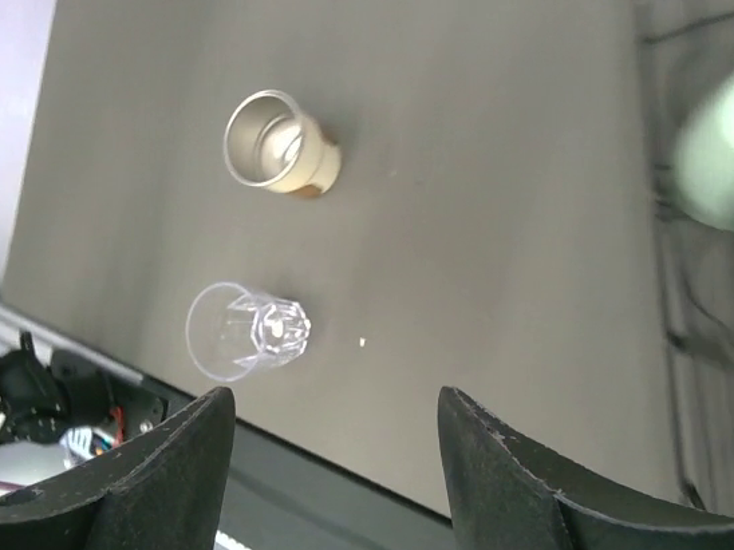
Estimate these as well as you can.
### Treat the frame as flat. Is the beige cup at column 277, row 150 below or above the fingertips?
Above

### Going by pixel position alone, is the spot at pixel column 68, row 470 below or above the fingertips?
Below

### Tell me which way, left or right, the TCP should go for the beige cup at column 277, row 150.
Left

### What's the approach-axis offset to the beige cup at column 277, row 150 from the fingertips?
14.2 inches

